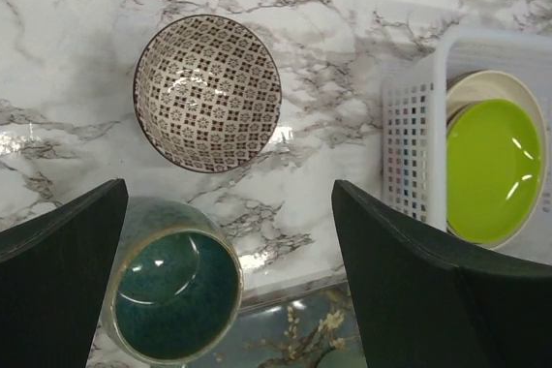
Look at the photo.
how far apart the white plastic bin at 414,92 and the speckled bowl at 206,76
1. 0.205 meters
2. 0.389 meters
1
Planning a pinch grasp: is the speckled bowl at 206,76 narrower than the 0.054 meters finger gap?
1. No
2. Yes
1
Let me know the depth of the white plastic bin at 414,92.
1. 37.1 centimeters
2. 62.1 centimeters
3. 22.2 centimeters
1
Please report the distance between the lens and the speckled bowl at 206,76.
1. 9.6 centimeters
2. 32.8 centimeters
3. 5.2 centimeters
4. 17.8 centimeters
2
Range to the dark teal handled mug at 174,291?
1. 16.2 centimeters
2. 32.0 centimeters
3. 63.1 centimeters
2
